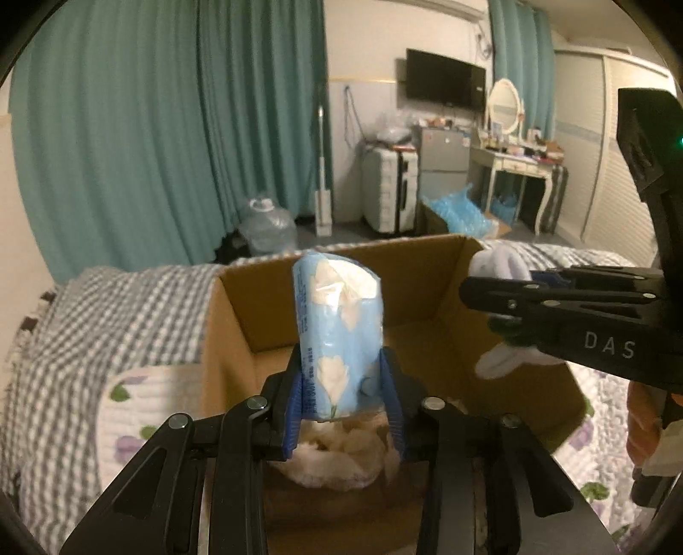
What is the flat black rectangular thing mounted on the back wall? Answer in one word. Television
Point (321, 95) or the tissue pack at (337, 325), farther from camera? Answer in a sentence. Of the pair point (321, 95) and the tissue pack at (337, 325), the one farther out is point (321, 95).
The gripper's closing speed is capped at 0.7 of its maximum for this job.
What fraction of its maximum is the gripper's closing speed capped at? 0.7 of its maximum
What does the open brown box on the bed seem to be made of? It seems to be made of cardboard.
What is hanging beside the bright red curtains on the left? The curtains are teal, not red.
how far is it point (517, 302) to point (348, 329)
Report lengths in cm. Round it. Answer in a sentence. The Euclidean distance from point (517, 302) to point (348, 329) measures 8 centimeters.
